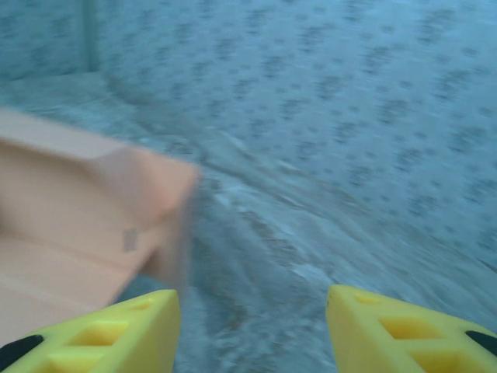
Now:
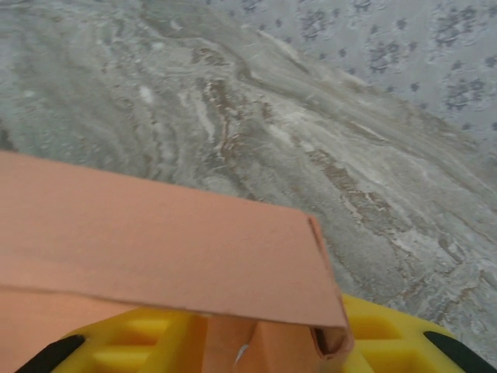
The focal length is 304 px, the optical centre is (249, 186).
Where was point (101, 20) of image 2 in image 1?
[105, 122]
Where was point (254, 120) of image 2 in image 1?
[205, 190]
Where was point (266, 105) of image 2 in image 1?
[216, 181]
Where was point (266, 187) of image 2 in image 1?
[207, 233]
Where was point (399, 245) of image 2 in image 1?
[296, 272]
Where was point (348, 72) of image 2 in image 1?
[281, 160]
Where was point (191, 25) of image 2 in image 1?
[170, 126]
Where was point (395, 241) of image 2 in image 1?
[293, 270]
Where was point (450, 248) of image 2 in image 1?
[333, 276]
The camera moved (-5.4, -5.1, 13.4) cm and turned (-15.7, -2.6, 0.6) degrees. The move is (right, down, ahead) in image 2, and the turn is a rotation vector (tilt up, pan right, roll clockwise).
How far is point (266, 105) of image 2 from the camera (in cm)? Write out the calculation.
Same point in image 1: (216, 181)
Lens distortion: small
Without the rotation = (216, 181) rotated by (15.7, 2.6, -0.6) degrees = (228, 96)
Shift in x = 228 - 266 = -38 px
Pixels from centre = 228 - 249 = -21 px
Depth = (focal length * move right - pixels from centre * move ahead) / shift = (304 * (-5.4) - (-21) * 13.4) / (-38) = (-1641.6 - (-281.4)) / (-38) = -1360.2 / (-38) = 35.8 cm
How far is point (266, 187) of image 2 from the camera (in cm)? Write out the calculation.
Same point in image 1: (207, 233)
Lens distortion: small
Without the rotation = (207, 233) rotated by (15.7, 2.6, -0.6) degrees = (221, 149)
Shift in x = 221 - 266 = -45 px
Pixels from centre = 221 - 249 = -28 px
Depth = (focal length * move right - pixels from centre * move ahead) / shift = (304 * (-5.4) - (-28) * 13.4) / (-45) = (-1641.6 - (-375.2)) / (-45) = -1266.4 / (-45) = 28.1 cm
